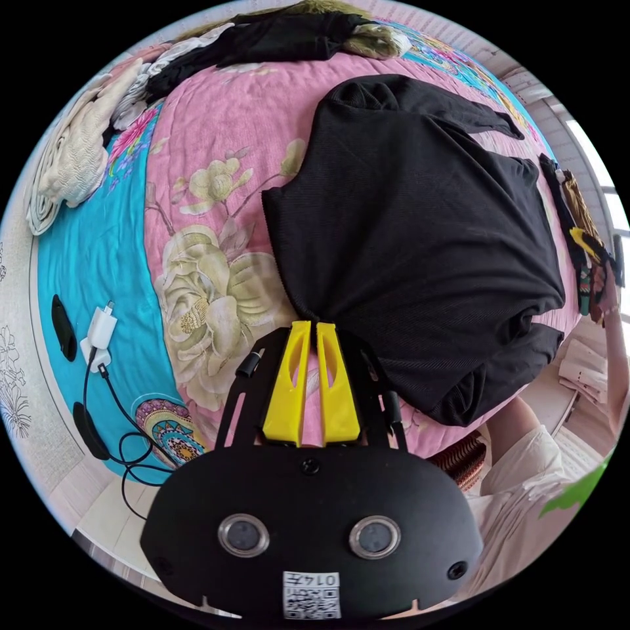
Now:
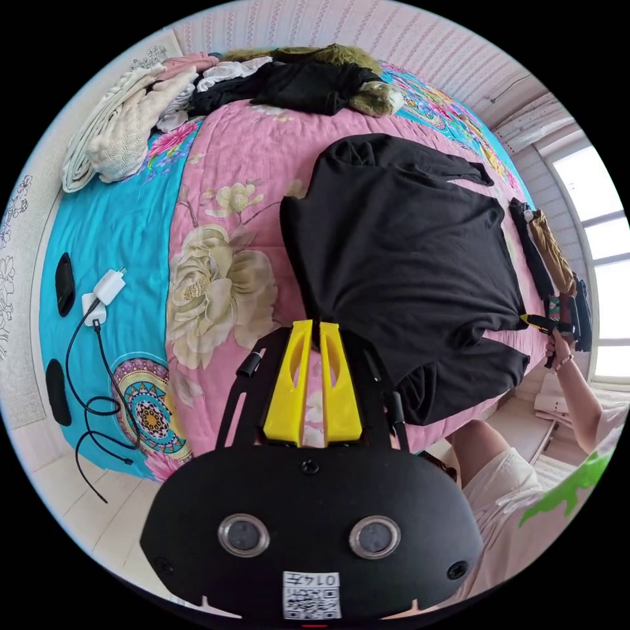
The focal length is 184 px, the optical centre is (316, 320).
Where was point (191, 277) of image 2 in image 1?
[184, 302]
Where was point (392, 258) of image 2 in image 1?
[442, 238]
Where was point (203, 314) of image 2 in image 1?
[211, 348]
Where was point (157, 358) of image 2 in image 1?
[173, 399]
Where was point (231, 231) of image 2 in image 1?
[219, 229]
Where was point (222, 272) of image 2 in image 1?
[220, 289]
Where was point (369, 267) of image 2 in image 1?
[416, 255]
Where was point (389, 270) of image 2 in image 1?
[440, 255]
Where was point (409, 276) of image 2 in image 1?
[463, 262]
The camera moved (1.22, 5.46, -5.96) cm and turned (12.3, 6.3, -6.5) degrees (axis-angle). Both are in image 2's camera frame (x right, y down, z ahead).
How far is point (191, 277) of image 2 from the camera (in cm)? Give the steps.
Match in image 1: (184, 302)
Lens distortion: too large to triangulate
Depth by eye ≈ 20.4 cm
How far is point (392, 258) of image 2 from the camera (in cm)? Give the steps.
Match in image 1: (442, 238)
Lens distortion: too large to triangulate
Depth by eye ≈ 24.3 cm
